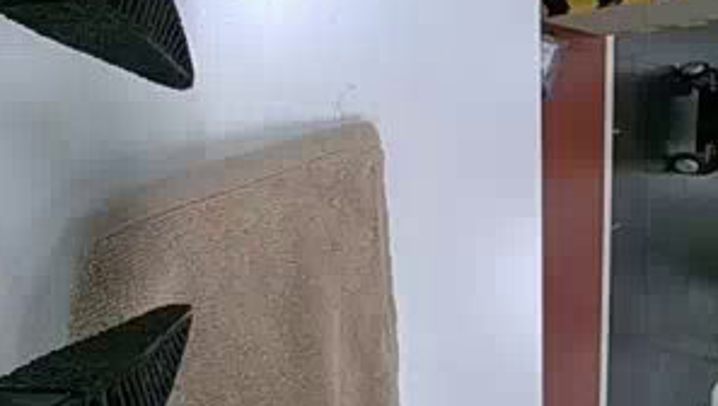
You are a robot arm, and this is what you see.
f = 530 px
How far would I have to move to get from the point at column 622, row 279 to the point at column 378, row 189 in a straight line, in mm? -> 3113
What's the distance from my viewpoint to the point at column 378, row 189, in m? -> 0.308
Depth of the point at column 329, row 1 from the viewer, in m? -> 0.288
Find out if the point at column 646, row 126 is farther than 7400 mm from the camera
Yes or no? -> No
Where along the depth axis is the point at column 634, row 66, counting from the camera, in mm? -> 2880
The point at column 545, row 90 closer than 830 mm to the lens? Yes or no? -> No
